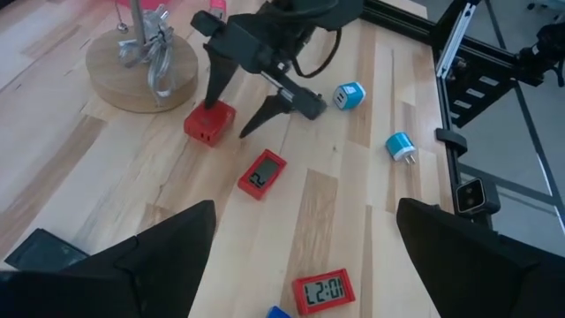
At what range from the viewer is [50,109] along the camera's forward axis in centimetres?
35.3

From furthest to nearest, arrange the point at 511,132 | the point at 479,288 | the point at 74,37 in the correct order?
1. the point at 511,132
2. the point at 74,37
3. the point at 479,288

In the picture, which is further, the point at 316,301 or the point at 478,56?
the point at 478,56

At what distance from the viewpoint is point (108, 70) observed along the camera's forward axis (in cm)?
36.5

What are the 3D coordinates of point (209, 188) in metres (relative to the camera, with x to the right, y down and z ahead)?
(-0.092, 0.032, 0.352)

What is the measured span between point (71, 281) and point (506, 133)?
259.7cm

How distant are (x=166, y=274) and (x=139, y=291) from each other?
11 mm

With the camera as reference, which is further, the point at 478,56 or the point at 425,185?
the point at 478,56

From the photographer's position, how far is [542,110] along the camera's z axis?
235.6cm

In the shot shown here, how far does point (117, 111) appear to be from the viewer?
375 mm

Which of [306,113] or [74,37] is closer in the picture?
[306,113]

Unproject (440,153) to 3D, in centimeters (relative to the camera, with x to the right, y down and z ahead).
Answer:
(26.8, -1.5, 49.0)

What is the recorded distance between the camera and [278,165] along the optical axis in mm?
380

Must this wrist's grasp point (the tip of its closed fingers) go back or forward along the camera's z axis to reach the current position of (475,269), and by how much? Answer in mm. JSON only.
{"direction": "back", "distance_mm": 40}

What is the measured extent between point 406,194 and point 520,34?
3.84 metres

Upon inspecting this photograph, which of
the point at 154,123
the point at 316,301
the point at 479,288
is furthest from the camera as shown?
the point at 154,123

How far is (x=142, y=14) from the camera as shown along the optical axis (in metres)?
0.34

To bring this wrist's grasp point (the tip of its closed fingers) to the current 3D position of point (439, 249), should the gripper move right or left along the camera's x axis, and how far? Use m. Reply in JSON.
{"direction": "right", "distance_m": 0.035}

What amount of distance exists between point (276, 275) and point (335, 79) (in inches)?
14.18

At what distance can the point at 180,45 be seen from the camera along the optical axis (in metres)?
0.42

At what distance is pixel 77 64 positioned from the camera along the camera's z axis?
399 millimetres

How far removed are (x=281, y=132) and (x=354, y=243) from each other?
0.607 ft

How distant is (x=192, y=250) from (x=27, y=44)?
49.0 cm

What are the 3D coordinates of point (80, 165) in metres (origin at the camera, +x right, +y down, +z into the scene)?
(-0.235, 0.004, 0.327)

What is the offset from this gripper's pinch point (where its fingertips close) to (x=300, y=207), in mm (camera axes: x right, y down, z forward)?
(11, 39, 260)

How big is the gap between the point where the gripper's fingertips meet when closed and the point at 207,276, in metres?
0.23

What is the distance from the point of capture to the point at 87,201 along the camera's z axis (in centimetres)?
30.9
